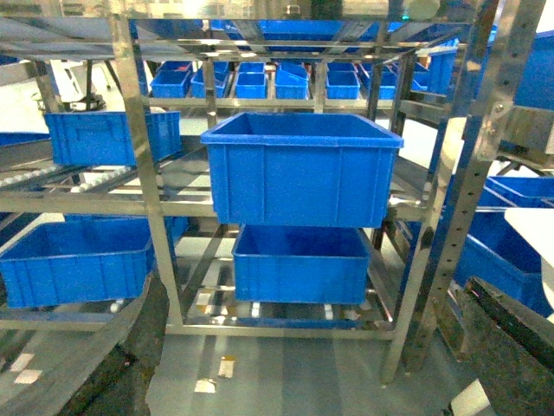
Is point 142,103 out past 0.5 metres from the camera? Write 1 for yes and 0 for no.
1
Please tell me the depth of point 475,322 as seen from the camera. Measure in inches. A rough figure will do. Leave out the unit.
4
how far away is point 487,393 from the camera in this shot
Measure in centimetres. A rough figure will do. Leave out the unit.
9
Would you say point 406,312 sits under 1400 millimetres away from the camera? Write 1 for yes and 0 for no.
1
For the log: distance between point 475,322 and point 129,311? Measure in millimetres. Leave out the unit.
90
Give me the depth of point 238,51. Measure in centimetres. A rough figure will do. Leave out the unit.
106
